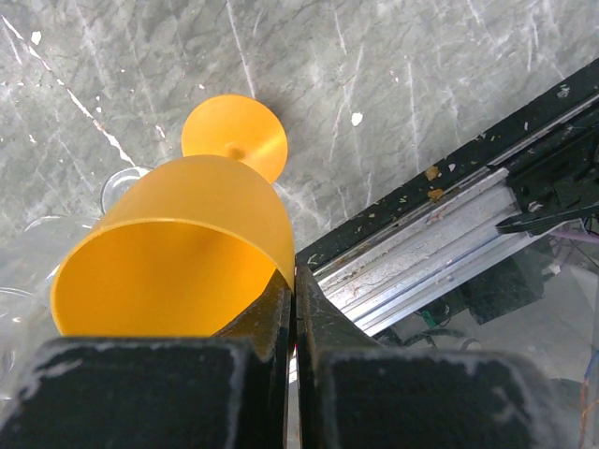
Query: What depth would a depth sensor at the camera report for pixel <591, 220>? Use a full sentence.
Result: Relative to the camera, pixel <591, 220> sits at a depth of 0.350 m.
Query: which one closer to camera, pixel <387, 306> or pixel <153, 103>? Use a full sentence.
Result: From the camera's viewpoint, the closer of pixel <387, 306> and pixel <153, 103> is pixel <153, 103>.
Query: Now find how far pixel <591, 220> is from pixel <416, 143>. Use a full sentence.
Result: The Euclidean distance from pixel <416, 143> to pixel <591, 220> measures 0.197 m.
Query: Which is closer to where the photo was taken from, pixel <416, 143> or pixel <489, 377>? Use a full sentence.
Result: Between pixel <489, 377> and pixel <416, 143>, the nearer to the camera turns out to be pixel <489, 377>.
